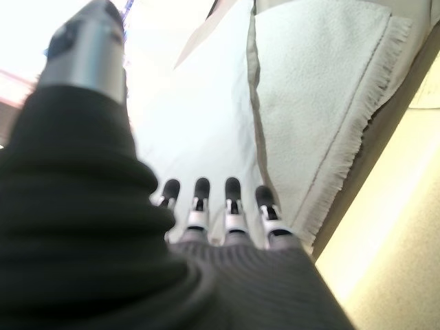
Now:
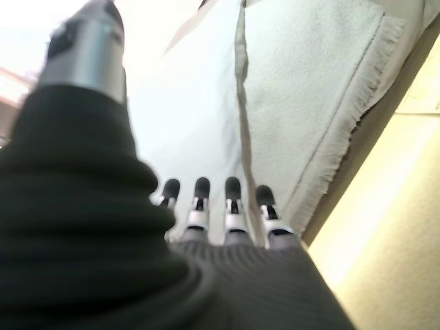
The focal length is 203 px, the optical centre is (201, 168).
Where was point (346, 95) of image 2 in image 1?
[357, 95]
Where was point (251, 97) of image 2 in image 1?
[264, 101]
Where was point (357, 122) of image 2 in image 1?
[368, 121]
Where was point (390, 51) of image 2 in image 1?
[399, 50]
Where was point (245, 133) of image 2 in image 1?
[260, 135]
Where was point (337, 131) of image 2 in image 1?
[349, 130]
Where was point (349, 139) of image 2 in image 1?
[361, 137]
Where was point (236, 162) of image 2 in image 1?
[253, 163]
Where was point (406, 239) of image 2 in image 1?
[424, 232]
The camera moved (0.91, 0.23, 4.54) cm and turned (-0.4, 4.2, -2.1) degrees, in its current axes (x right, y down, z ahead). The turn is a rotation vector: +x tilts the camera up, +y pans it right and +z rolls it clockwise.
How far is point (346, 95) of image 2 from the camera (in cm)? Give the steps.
Same point in image 1: (357, 95)
Lens distortion: small
Corrected for the turn = (357, 95) rotated by (0.4, -4.2, 2.1) degrees = (337, 102)
Disparity in x = 337 − 346 = -9 px, too small to triangulate
Depth by eye ≈ 48.2 cm
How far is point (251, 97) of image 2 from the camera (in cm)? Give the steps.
Same point in image 1: (264, 101)
Lens distortion: small
Corrected for the turn = (264, 101) rotated by (0.4, -4.2, 2.1) degrees = (251, 103)
Disparity in y = 103 − 97 = 6 px, too small to triangulate
Depth by eye ≈ 55.5 cm
